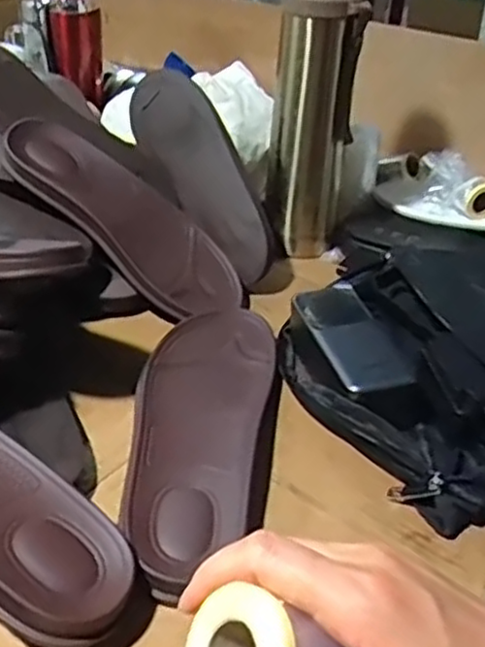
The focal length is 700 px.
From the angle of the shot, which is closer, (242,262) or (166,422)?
(166,422)

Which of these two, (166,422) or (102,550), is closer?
(102,550)

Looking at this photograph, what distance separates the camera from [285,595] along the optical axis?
0.261 metres

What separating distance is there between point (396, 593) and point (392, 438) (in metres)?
0.233

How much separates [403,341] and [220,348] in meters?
0.160

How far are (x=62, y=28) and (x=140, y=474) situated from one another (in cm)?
66.5

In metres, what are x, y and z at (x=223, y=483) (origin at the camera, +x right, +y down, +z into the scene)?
(-0.012, 0.102, 0.457)

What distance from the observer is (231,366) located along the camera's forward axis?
0.558 metres

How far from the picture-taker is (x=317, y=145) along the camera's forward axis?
0.700 meters

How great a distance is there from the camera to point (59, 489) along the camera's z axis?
0.411m

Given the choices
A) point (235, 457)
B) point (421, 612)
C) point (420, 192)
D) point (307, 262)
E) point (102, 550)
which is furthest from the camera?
point (420, 192)

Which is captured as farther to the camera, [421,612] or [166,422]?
[166,422]

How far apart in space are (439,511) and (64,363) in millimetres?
288

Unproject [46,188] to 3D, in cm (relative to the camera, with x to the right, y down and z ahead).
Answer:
(-17.6, -12.1, 61.7)

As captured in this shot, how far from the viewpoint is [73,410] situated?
20.00 inches

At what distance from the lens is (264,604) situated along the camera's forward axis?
25.6 centimetres

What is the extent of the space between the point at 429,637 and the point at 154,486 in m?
0.230

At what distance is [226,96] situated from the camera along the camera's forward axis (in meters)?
0.701

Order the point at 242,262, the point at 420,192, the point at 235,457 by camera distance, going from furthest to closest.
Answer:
the point at 420,192
the point at 242,262
the point at 235,457

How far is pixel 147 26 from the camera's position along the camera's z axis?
3.362 ft

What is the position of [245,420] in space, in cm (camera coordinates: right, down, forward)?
(0.2, 6.8, 50.1)

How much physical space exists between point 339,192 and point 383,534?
0.410 m

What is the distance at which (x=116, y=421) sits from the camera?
0.511m
